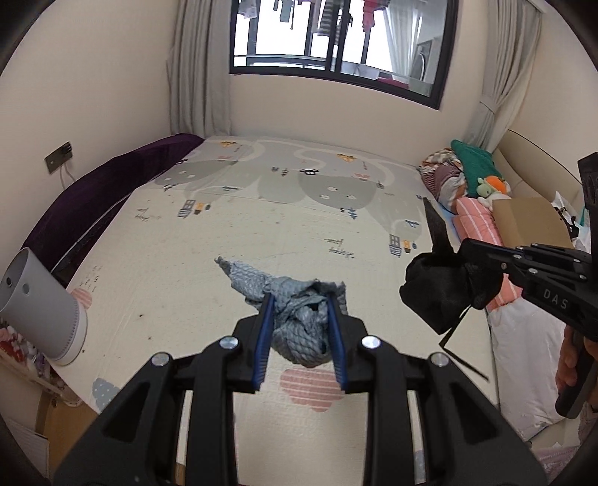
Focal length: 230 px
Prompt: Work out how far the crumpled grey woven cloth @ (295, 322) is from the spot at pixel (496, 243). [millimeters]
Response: 947 millimeters

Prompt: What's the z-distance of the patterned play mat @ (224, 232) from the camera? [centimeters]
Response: 76.3 centimeters

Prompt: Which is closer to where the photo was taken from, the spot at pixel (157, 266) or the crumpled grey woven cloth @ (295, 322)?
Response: the crumpled grey woven cloth @ (295, 322)

